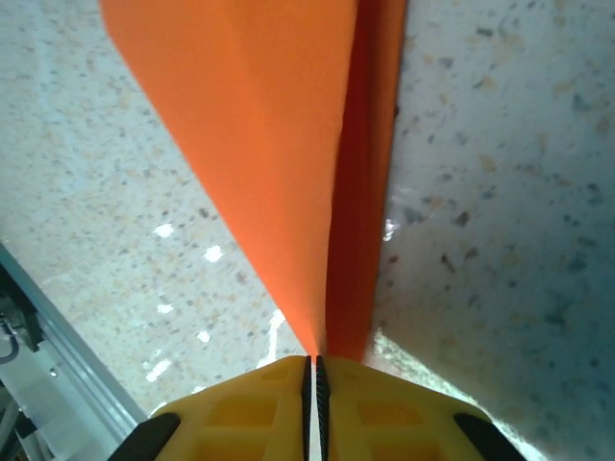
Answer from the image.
pixel 466,305 camera distance:
7.8 centimetres
measured depth of pixel 72,353:
31.3 centimetres
depth at pixel 356,200:
7.5 centimetres
distant one of pixel 518,376, pixel 125,99:
pixel 125,99
pixel 496,345 depth from viewpoint:
7.7 centimetres
measured distance pixel 518,376 to pixel 496,345:
0.8 centimetres
3D distance between pixel 356,200 and pixel 72,353:
33.3 centimetres
